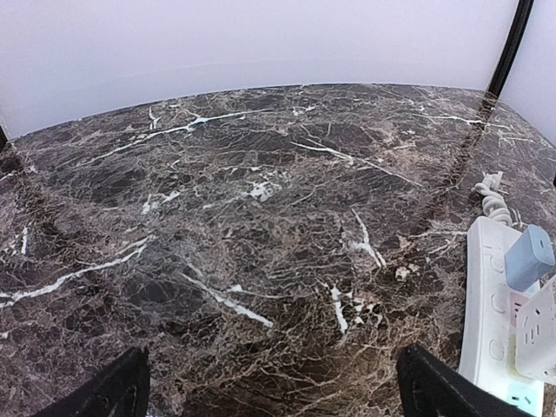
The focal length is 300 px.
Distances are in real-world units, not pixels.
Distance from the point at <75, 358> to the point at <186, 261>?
roughly 12.7 centimetres
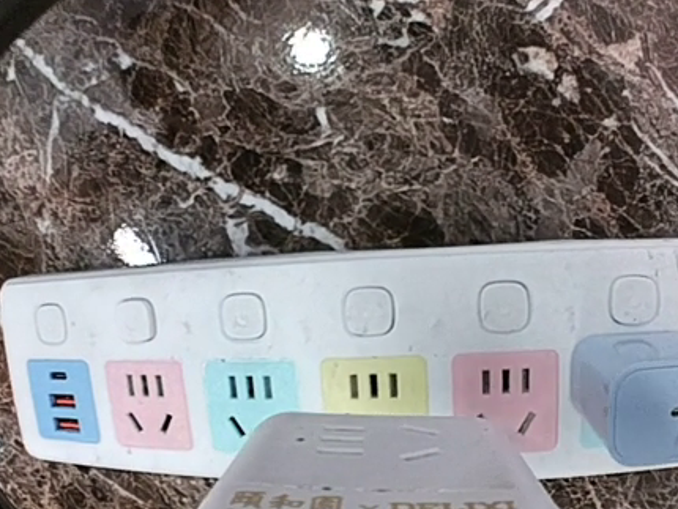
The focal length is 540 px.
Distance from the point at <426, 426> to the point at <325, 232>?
roughly 10.8 centimetres
